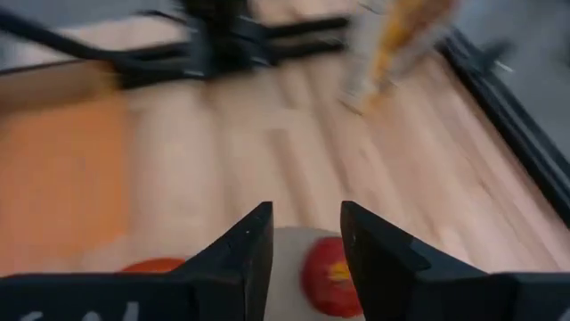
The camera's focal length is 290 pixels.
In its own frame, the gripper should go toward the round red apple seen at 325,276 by 0.026 meters right and 0.125 meters down.
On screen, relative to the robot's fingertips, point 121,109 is higher.
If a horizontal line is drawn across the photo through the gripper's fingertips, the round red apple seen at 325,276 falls below it.
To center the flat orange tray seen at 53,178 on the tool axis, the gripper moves 0.319 meters left and 0.100 meters down.
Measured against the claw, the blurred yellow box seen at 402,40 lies right.
